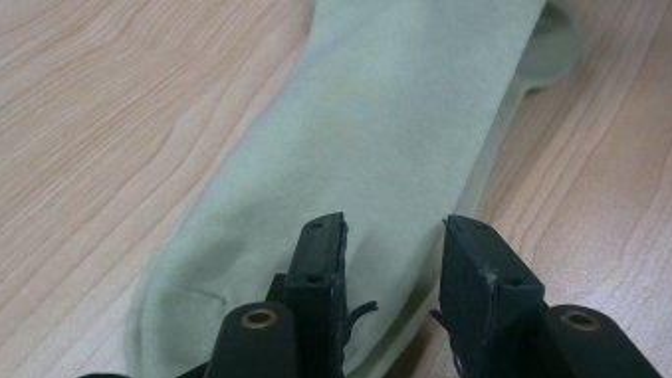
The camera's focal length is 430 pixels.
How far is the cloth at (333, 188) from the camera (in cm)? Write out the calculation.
Actual size ≈ 6.0 cm
Edge pixels: (247, 134), (434, 252)
Size in the image = sqrt((434 - 247)^2 + (252 - 134)^2) = 221 px
Depth = focal length * actual size / size in the image = 430 * 6.0 / 221 = 11.7 cm
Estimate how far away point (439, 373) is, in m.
0.114
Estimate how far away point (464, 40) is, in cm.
12.7
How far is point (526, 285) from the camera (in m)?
0.070
